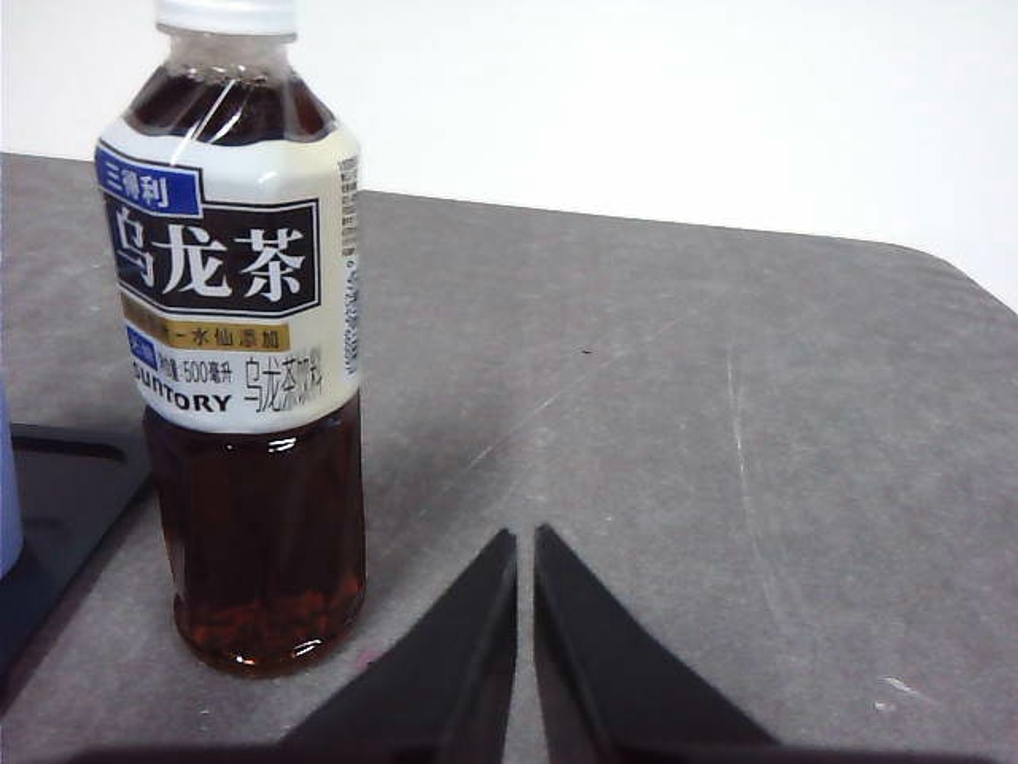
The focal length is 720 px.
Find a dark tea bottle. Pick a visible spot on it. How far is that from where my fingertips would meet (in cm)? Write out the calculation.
Where the fingertips would meet: at (527, 551), depth ≈ 12.3 cm
Dark tea bottle: at (247, 352), depth ≈ 17.6 cm
Forward = object depth − fingertip depth = 17.6 − 12.3 = 5.3 cm
Right of the fingertips ≈ -6.8 cm
Down from the fingertips ≈ -3.6 cm
Distance = √(forward² + right² + down²) = √(5.3² + (-6.8)² + (-3.6)²) = 9.3 cm
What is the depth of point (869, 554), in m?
0.32
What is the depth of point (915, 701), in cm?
25.7
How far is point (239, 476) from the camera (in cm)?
19.6
